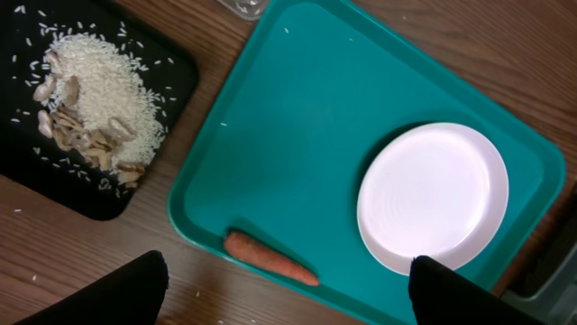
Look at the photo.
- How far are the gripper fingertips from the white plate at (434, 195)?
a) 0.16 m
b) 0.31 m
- b
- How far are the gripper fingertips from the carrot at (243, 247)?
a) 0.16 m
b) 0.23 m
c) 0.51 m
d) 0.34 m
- b
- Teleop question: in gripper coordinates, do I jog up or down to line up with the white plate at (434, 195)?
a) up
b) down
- b
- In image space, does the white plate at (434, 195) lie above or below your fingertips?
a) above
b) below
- a
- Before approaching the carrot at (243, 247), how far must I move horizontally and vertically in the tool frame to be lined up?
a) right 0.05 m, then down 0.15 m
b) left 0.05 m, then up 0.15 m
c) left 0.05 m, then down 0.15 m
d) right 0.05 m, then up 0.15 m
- c
